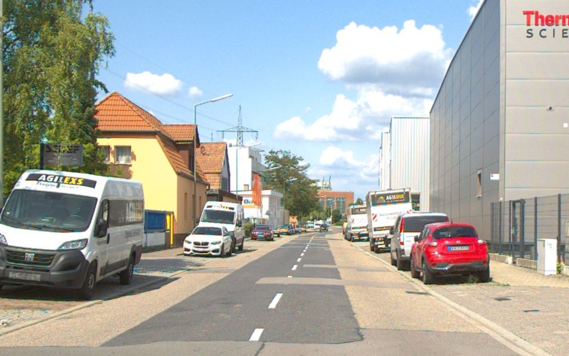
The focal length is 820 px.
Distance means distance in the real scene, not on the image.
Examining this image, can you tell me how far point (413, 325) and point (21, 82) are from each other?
1451 centimetres

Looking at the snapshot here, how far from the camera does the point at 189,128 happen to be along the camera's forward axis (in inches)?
2102

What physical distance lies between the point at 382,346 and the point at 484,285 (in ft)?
37.8

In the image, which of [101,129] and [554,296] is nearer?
[554,296]

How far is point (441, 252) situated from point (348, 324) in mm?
9625

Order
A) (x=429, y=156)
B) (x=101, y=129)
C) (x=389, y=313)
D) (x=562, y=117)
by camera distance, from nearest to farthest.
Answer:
(x=389, y=313) < (x=562, y=117) < (x=101, y=129) < (x=429, y=156)

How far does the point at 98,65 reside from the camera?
23.2 meters

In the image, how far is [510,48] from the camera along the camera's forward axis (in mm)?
31705

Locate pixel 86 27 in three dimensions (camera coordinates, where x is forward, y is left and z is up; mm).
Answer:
(23360, 5461, 3966)

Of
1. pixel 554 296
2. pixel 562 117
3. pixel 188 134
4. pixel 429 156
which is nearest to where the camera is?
pixel 554 296

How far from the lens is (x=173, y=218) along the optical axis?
47.0 meters

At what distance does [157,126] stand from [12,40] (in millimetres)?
26080

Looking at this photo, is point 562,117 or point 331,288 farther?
point 562,117

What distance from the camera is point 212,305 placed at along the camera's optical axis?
48.9ft

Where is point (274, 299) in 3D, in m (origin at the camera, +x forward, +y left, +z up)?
(15.90, 0.19, -2.25)

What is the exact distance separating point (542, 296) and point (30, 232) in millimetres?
10137

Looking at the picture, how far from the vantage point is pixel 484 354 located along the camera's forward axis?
378 inches

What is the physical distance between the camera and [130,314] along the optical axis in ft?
45.1

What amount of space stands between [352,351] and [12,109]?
15.7 meters

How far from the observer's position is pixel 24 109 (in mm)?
22253

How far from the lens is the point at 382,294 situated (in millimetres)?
17919

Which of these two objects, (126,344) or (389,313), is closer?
(126,344)

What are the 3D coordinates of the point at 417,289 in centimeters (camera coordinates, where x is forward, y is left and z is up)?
(2027, -333, -264)
